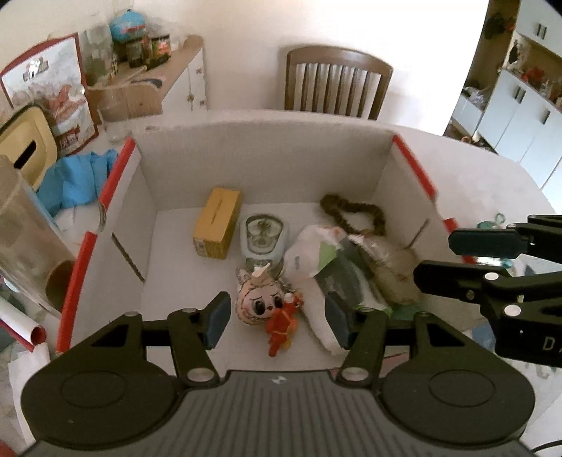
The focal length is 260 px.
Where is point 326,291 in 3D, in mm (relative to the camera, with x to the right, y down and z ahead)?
(40, 47, 210)

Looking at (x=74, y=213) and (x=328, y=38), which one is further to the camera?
(x=328, y=38)

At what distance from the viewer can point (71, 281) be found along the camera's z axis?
0.399ft

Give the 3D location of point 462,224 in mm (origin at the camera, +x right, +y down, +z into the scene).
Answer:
(277, -15, 325)

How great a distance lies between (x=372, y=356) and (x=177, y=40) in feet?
3.36

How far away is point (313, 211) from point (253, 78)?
3.013 feet

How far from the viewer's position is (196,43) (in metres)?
0.77

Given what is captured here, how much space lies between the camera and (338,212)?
29.5 cm

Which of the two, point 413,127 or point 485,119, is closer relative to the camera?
point 413,127

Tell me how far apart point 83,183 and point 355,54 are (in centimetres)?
101.1

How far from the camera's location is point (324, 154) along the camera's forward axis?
0.869 ft

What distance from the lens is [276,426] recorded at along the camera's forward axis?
1.61 inches

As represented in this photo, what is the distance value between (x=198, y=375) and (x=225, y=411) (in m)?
0.02

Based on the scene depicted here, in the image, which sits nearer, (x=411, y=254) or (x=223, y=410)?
(x=223, y=410)

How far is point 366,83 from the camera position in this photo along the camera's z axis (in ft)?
3.06

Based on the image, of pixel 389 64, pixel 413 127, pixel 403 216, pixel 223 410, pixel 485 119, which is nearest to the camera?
pixel 223 410

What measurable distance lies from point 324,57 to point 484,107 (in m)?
2.17

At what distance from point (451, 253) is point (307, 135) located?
0.564 feet

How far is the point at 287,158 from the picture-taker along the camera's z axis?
266 millimetres

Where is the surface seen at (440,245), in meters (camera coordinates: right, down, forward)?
(0.136, 0.010, 0.190)

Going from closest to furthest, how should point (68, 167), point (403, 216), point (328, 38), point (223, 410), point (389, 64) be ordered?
point (223, 410) → point (403, 216) → point (68, 167) → point (328, 38) → point (389, 64)

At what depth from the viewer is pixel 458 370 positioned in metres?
0.05

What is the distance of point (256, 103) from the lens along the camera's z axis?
105.7cm
